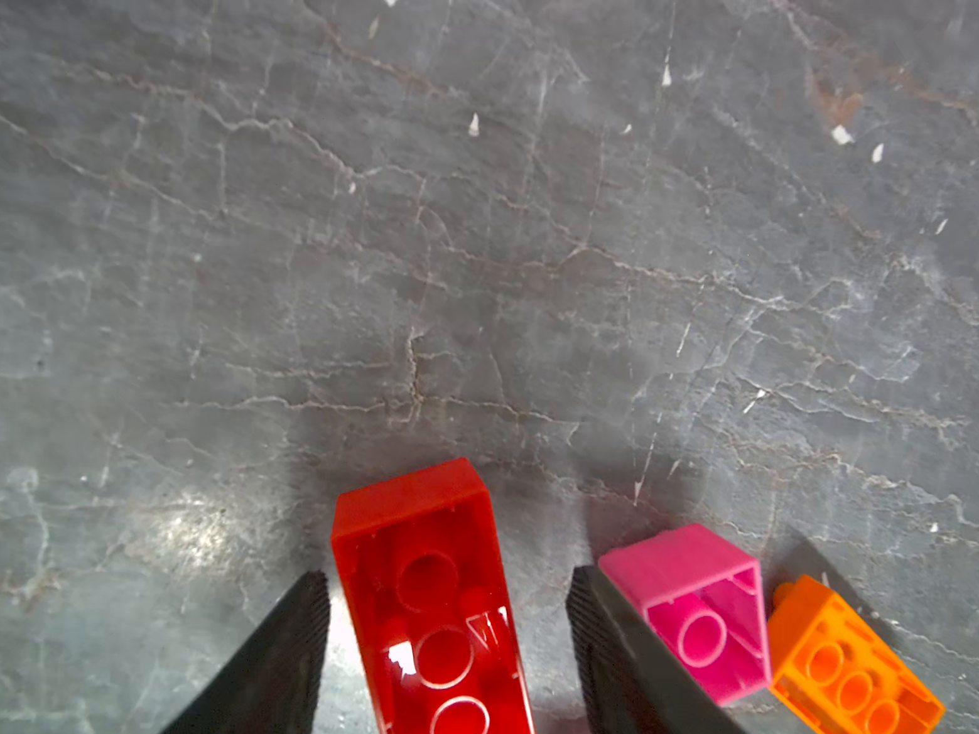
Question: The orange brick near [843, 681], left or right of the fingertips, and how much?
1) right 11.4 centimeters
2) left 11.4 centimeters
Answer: 1

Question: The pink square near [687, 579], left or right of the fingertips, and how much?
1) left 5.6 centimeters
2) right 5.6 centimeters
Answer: 2

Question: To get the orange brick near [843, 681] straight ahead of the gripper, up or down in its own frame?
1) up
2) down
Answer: 2

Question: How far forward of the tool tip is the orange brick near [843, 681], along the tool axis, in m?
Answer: 0.008 meters

